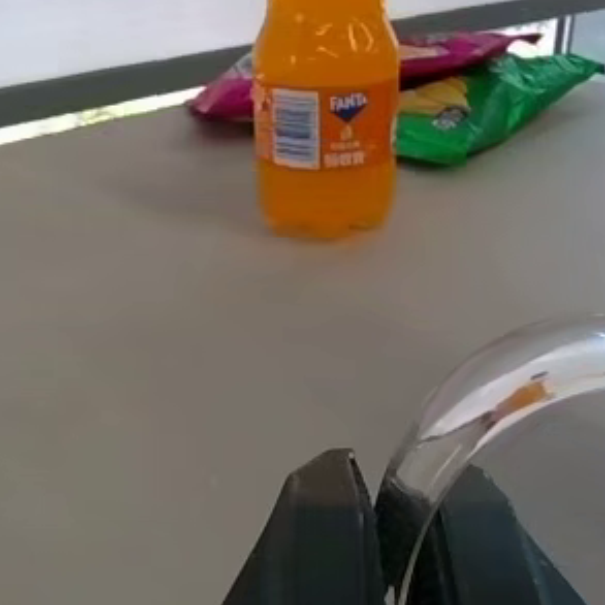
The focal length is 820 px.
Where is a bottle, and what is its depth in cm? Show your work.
Position in the image: (327, 50)
Edges: (255, 73), (397, 73)
Size in the image = 397 - 255 = 142 px
Actual size ≈ 6.0 cm
Distance = focal length * actual size / size in the image = 820 * 6.0 / 142 = 34.6 cm
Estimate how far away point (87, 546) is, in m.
0.207
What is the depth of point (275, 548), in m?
0.074
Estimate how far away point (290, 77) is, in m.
0.334
